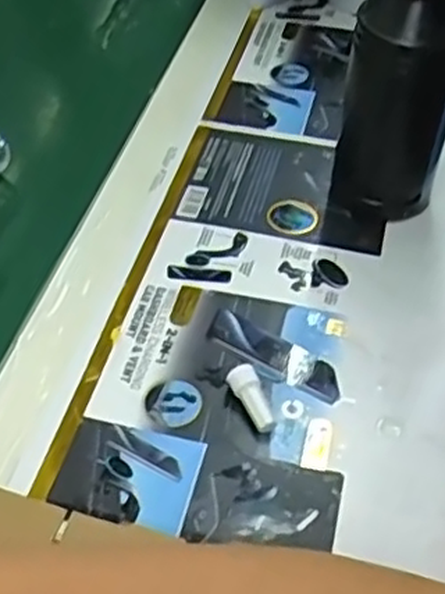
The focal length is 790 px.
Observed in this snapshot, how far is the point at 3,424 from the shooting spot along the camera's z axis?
54.0cm

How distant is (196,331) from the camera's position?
0.60 m

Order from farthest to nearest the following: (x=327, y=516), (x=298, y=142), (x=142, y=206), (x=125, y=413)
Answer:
(x=298, y=142) > (x=142, y=206) > (x=125, y=413) > (x=327, y=516)

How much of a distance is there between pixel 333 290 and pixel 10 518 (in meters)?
0.30

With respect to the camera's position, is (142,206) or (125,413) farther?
(142,206)

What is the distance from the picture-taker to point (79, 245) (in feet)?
2.19

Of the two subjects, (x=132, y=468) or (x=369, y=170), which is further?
(x=369, y=170)

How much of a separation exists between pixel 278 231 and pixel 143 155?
15.9cm

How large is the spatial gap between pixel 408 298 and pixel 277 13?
0.47m

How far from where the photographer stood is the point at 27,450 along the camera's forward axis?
0.53 meters

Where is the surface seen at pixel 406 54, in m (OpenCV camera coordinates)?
(0.134, -0.176, 0.582)

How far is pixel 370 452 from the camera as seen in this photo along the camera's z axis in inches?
20.94

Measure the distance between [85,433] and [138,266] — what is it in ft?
0.53

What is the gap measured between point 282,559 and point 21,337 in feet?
1.00

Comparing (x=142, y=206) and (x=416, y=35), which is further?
(x=142, y=206)

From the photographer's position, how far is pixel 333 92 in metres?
0.83

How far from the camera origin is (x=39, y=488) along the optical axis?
508 mm

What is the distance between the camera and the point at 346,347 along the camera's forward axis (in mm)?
595

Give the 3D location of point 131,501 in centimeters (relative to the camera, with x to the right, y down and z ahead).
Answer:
(-5.9, 13.3, 50.5)

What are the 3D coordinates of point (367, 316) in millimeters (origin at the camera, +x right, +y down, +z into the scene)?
(113, 16, 619)

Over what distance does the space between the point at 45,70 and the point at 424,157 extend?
0.93 m

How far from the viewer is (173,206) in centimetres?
71.4

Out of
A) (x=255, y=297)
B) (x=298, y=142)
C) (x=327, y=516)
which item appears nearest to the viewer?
(x=327, y=516)
